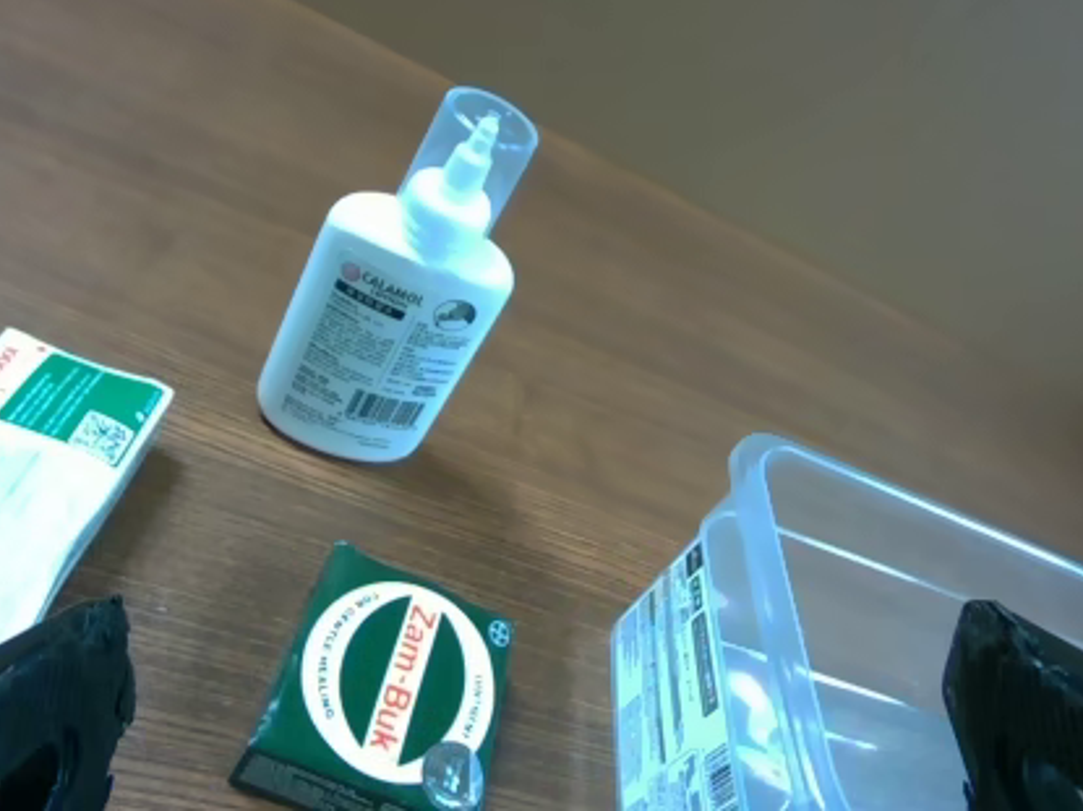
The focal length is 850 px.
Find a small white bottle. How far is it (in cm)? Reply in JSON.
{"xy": [405, 285], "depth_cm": 25.9}
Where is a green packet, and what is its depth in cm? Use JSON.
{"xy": [395, 668], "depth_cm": 23.3}
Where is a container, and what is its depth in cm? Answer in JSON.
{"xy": [841, 567], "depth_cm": 29.1}
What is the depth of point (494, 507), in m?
0.33
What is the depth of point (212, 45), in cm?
47.5
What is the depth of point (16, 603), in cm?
19.3
